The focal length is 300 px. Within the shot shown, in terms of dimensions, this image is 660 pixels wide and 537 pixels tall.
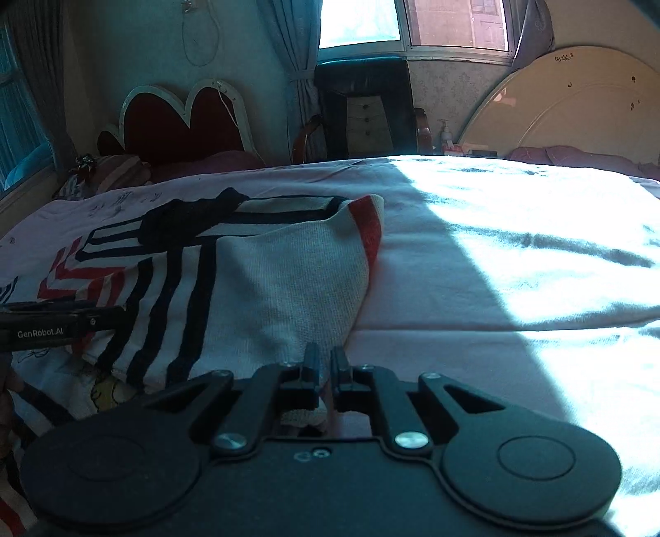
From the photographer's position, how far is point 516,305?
175 mm

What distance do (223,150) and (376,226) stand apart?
167.2 centimetres

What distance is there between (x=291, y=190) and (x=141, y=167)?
1.698 meters

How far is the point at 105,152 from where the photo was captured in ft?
5.749

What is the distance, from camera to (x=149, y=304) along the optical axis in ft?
0.755

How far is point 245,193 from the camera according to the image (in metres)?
0.363

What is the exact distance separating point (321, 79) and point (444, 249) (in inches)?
53.85

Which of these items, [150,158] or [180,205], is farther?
[150,158]

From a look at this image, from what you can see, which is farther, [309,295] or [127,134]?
[127,134]

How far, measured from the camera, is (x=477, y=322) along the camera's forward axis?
0.563 ft

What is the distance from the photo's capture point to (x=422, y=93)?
1262 millimetres

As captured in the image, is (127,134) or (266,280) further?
(127,134)

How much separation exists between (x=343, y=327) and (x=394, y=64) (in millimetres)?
1415

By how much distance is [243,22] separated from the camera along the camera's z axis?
1.159 meters

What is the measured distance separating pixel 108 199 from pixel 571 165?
5.725 ft

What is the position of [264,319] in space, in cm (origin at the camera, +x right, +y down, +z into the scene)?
(-3.7, 2.4, 19.0)

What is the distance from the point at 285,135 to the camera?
5.070 ft

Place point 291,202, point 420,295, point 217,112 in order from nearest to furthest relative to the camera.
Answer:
1. point 420,295
2. point 291,202
3. point 217,112

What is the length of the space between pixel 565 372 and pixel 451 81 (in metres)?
1.547

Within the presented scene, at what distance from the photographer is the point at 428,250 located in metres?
0.232

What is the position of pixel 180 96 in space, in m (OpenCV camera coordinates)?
(-0.876, -1.128, 1.483)

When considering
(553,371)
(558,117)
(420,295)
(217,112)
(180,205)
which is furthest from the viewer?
(217,112)

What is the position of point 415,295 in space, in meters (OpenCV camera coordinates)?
(0.061, 0.009, 0.199)
